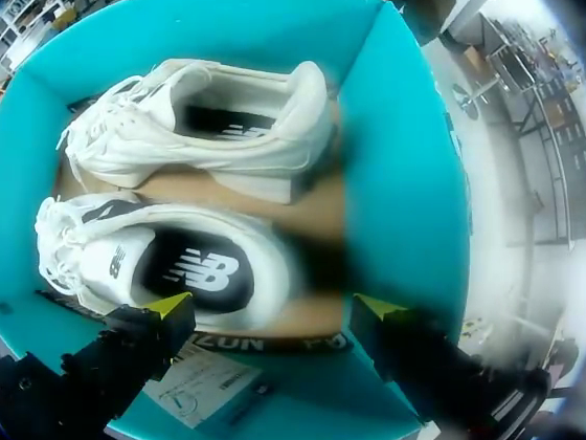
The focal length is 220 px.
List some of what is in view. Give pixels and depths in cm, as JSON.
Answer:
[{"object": "box", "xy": [408, 195], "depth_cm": 11.8}]

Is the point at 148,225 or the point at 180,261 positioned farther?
the point at 180,261

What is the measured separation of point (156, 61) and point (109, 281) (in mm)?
212

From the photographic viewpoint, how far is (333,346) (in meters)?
0.181

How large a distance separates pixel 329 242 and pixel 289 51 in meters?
0.189

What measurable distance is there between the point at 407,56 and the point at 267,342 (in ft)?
0.834

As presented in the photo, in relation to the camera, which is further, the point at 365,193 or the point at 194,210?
the point at 365,193

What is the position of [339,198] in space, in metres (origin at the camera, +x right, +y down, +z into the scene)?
(0.047, -0.022, 0.221)

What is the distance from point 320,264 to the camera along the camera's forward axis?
0.695 feet

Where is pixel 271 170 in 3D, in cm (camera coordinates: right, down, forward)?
(-1.5, -3.6, 15.6)

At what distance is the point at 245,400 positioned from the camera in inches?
3.81

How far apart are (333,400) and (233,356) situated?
3.52 inches

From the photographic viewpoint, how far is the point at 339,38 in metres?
0.142

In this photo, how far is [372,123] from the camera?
0.511 feet

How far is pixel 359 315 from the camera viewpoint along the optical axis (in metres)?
0.100

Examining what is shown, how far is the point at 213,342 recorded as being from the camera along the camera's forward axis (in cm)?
17.3

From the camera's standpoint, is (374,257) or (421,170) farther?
(374,257)

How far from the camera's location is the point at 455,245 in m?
0.079
